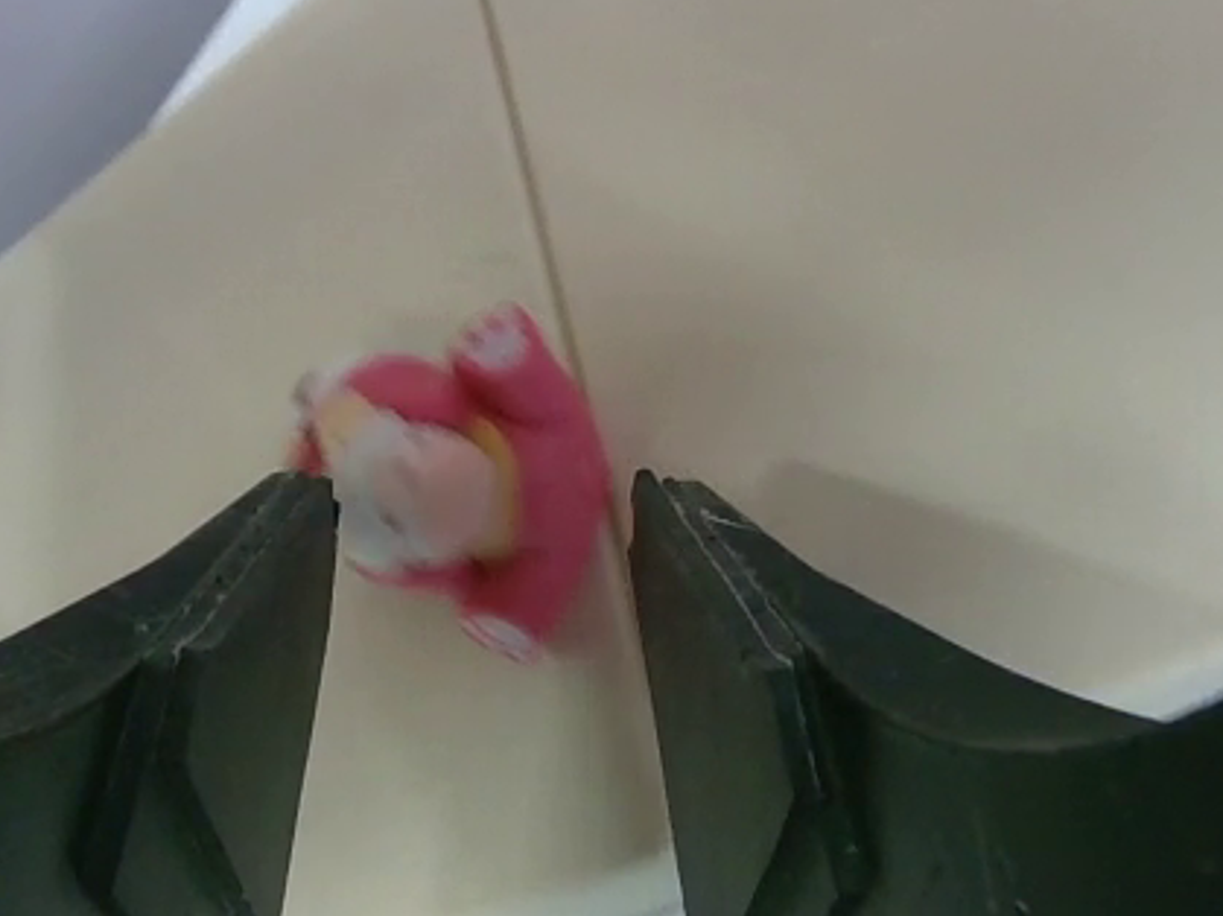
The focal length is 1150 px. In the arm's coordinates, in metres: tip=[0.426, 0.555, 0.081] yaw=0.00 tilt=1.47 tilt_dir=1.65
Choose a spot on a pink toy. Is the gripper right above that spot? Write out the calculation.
Pink toy: at (468, 468)
Going straight down, the gripper lands at: (548, 501)
Gap right in the picture ≈ -0.005 m
Gap up in the picture ≈ 0.002 m
Picture right, in the arm's axes = (cos(yaw), sin(yaw)) = (cos(0.00), sin(0.00)) = (1.000, 0.000)
Picture up, in the arm's axes = (-sin(yaw), cos(yaw)) = (0.000, 1.000)
Move = gap right * picture right + gap up * picture up = -0.005 * (1.000, 0.000) + 0.002 * (0.000, 1.000) = (-0.005, 0.002) m
Target = tip + move = (0.426, 0.555) + (-0.005, 0.002) = (0.421, 0.557) m
Distance to move = sqrt((-0.005)^2 + 0.002^2) = 0.005 m
Lined up (within 0.02 m)? 0.005 < 0.02, so yes
